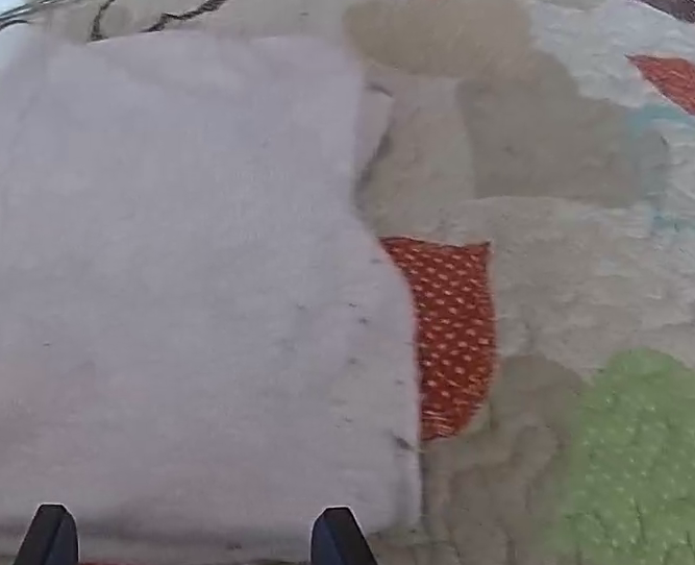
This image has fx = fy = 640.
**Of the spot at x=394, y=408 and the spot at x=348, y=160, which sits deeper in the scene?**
the spot at x=348, y=160

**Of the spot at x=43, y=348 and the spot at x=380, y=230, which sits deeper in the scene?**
the spot at x=380, y=230

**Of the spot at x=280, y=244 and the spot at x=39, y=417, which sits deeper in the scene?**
the spot at x=280, y=244

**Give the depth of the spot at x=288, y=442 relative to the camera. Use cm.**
16.4 cm

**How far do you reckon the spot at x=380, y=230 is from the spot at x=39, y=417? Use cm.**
15.1 cm

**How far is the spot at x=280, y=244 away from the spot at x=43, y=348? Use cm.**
8.1 cm

